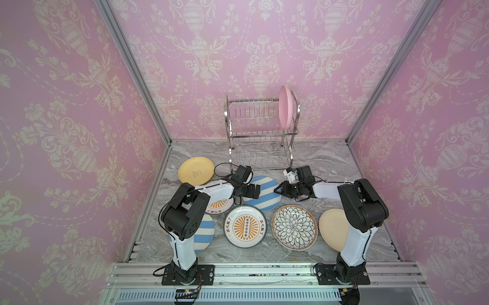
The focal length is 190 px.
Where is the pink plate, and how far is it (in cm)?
(287, 107), 76.2 cm
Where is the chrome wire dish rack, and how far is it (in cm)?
(256, 141), 123.9 cm
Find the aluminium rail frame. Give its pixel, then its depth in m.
(262, 284), 0.737 m
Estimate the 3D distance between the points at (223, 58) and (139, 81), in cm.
43.3
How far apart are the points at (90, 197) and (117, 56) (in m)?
0.589
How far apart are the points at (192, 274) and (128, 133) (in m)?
0.671
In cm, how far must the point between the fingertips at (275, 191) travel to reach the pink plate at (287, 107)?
43.9
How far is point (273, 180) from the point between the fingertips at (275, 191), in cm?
6.9
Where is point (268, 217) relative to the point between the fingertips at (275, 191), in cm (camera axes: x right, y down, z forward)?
-4.4, 11.0, -7.2
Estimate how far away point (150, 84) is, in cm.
97.5
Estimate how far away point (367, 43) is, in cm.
81.9
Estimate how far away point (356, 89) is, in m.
0.987
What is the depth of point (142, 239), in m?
0.858
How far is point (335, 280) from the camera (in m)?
0.736
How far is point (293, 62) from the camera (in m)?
0.882
